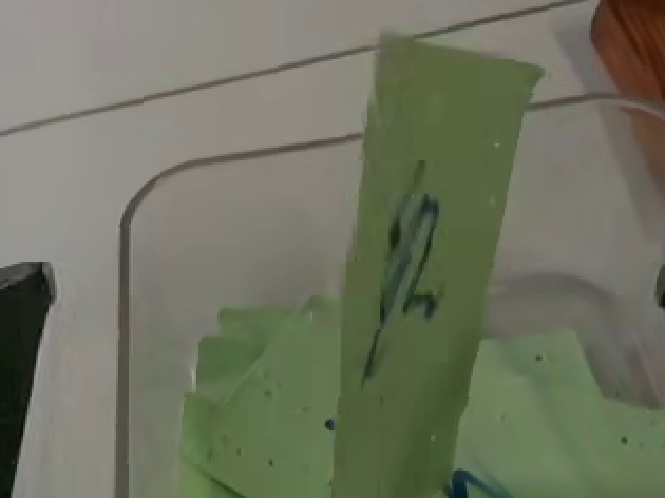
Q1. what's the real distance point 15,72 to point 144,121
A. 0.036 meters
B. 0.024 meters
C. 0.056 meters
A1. C

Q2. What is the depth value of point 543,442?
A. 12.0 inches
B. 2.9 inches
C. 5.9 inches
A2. C

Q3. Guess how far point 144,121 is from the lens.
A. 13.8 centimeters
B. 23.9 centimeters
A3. B

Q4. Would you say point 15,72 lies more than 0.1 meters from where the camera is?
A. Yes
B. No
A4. A

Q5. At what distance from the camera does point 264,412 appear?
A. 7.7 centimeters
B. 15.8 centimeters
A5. B

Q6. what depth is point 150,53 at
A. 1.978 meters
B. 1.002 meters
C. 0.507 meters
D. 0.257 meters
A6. D

